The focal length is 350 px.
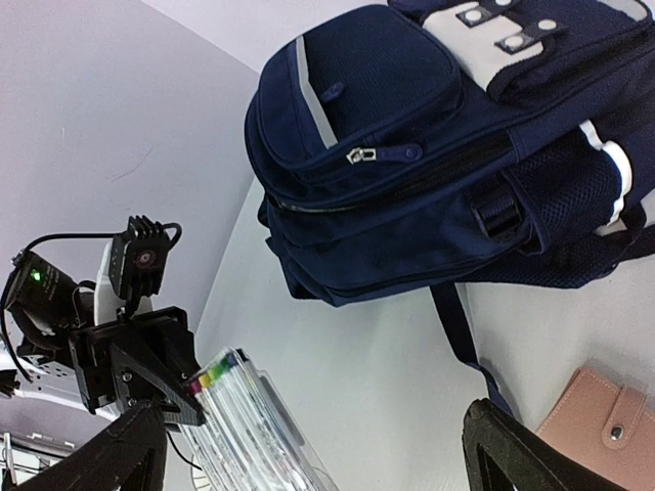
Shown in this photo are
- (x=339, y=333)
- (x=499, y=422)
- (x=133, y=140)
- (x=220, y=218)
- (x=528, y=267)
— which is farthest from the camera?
(x=220, y=218)

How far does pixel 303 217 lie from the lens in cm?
26.3

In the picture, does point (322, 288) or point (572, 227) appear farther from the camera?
point (322, 288)

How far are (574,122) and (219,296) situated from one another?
700mm

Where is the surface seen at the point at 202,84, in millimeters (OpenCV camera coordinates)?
(-288, -395, 767)

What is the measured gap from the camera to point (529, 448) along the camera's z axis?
61 millimetres

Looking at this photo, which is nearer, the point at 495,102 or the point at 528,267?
the point at 495,102

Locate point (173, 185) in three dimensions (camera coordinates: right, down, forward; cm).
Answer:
(-33.1, -13.7, 74.2)

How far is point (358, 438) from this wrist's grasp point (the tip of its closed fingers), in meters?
0.297

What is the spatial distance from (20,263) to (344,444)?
370mm

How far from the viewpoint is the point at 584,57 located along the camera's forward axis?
0.549ft

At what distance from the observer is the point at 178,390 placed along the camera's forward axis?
0.615 ft

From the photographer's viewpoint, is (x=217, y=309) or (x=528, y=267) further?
(x=217, y=309)

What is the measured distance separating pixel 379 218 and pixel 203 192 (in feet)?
2.108

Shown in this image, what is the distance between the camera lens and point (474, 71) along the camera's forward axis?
0.204m

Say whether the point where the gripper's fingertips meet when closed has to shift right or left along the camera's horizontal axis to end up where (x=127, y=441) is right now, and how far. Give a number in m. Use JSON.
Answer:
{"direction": "left", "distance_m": 0.053}

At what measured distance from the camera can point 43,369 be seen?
0.875ft

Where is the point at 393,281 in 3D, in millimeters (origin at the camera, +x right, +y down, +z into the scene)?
(58, 28, 275)

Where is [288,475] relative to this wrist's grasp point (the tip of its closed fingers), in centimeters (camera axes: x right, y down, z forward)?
(-1.8, 6.0, 5.3)

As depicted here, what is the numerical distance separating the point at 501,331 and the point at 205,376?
0.244 meters

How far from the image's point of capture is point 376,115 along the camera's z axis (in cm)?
21.4

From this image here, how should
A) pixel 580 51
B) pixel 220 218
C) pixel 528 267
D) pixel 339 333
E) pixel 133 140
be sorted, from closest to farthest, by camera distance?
pixel 580 51, pixel 528 267, pixel 339 333, pixel 133 140, pixel 220 218

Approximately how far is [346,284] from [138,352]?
0.162 meters

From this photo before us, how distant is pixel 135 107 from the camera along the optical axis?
0.675 m

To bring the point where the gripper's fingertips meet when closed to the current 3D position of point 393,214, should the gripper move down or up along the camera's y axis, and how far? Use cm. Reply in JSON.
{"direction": "up", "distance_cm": 7.2}

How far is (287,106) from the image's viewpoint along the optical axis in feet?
0.937

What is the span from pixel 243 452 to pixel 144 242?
13.8cm
